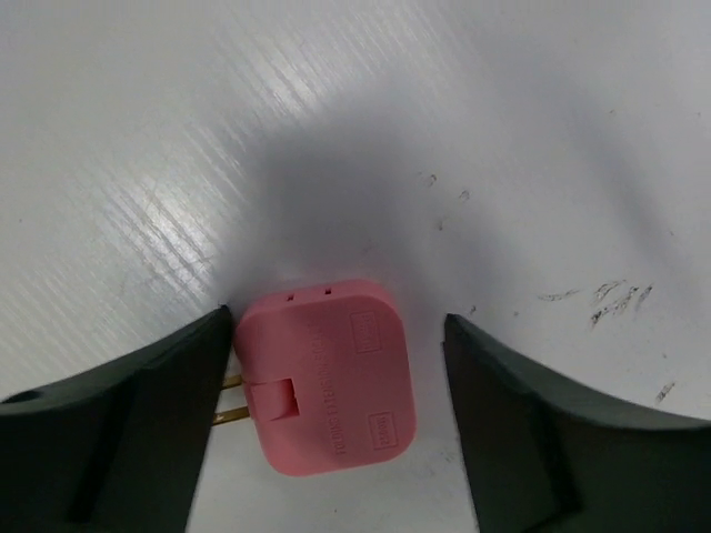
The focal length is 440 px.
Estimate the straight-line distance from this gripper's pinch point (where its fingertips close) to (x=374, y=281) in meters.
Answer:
0.019

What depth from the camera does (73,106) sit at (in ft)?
0.423

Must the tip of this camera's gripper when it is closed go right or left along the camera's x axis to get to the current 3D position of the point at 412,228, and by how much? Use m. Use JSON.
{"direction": "right", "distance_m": 0.026}

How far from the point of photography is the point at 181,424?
107mm

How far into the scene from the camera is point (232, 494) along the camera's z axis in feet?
0.558

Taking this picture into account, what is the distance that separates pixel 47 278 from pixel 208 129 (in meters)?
0.074

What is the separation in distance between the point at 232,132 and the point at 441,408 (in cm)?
12.2

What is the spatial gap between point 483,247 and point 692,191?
2.93 inches

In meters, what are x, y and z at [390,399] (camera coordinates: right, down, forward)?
(0.012, 0.044, 0.147)

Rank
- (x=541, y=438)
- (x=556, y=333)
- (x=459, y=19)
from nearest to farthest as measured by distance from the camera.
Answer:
(x=541, y=438) → (x=459, y=19) → (x=556, y=333)

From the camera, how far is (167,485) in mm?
99

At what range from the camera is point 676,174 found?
0.478 feet

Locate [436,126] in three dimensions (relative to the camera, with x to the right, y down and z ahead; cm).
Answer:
(2.6, -4.5, 13.7)

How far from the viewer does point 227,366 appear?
145mm

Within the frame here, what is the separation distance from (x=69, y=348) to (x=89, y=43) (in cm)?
9.9

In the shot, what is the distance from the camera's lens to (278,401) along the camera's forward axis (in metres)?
0.146

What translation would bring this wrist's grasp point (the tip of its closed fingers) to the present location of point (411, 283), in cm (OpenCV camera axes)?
(2.6, -1.3, 0.2)

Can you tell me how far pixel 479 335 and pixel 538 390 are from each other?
0.037 m

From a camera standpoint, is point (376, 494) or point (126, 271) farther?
point (376, 494)

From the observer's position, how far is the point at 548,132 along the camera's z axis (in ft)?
0.458

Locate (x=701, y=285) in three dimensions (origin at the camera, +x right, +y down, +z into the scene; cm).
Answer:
(12.8, 0.6, 15.8)

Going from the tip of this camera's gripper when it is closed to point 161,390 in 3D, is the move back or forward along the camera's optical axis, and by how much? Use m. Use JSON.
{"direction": "back", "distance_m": 0.054}

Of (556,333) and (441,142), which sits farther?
(556,333)

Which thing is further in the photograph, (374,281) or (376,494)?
(376,494)

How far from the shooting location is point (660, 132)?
142mm

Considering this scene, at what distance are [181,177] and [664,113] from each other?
157 millimetres

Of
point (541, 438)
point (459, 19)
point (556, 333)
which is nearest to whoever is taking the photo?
point (541, 438)
